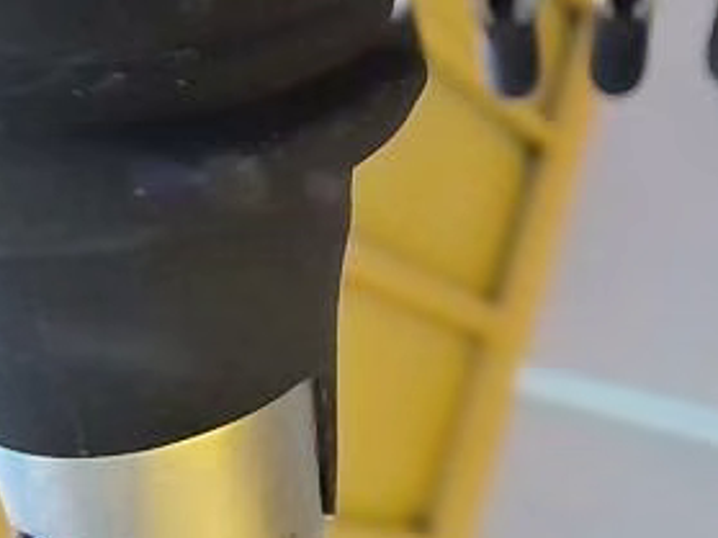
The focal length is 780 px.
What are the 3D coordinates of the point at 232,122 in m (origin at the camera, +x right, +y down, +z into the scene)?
(-0.009, -0.011, 0.062)

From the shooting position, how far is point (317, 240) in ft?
0.23

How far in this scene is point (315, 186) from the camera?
0.222 ft

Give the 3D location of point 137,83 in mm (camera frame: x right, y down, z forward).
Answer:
(-15, -13, 58)

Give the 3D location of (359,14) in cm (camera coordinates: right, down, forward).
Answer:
(0.0, -2.1, 6.5)

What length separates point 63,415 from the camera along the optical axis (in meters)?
0.07

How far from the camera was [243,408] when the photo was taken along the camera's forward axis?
0.08 meters

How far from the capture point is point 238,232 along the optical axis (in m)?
0.07

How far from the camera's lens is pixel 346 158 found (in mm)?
70

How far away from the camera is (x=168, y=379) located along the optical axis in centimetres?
7.4

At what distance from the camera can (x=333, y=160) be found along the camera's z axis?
6.8 cm

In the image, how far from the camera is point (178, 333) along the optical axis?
7.1 cm
